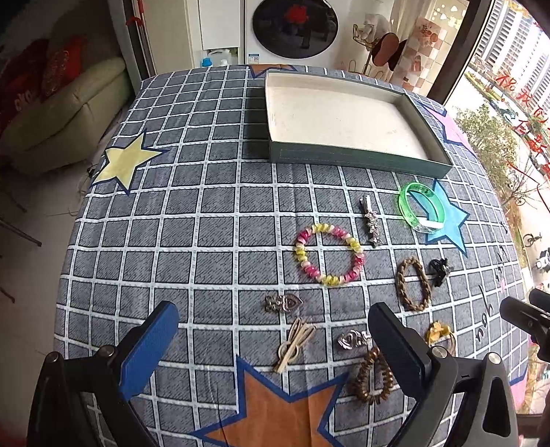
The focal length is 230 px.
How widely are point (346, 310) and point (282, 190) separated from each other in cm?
14.8

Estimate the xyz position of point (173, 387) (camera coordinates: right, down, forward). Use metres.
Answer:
(-0.095, 0.150, 0.154)

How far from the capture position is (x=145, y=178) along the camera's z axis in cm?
26.0

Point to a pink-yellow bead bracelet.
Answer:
[329, 254]

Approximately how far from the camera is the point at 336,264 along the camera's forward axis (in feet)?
0.731

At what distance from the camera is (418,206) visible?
0.878 ft

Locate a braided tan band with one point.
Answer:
(413, 284)

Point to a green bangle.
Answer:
(421,207)

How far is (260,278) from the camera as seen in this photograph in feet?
0.692

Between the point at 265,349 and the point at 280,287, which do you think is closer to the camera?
the point at 265,349

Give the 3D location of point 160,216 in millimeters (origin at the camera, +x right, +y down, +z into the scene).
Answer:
(-129, -9, 235)

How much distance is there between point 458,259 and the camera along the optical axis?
234 millimetres

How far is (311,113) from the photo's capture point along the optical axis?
333 mm

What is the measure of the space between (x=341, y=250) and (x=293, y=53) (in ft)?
4.613

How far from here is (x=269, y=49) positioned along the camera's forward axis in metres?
1.096

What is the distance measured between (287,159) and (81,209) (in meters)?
0.291

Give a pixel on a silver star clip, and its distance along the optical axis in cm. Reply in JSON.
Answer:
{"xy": [370, 222], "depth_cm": 24.1}

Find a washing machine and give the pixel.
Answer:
(291, 23)

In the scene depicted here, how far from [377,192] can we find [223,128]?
0.233m

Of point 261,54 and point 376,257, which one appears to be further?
point 261,54

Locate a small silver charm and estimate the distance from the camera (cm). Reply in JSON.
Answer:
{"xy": [282, 303], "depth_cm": 19.7}

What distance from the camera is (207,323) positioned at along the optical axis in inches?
7.35

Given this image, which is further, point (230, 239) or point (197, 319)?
point (230, 239)
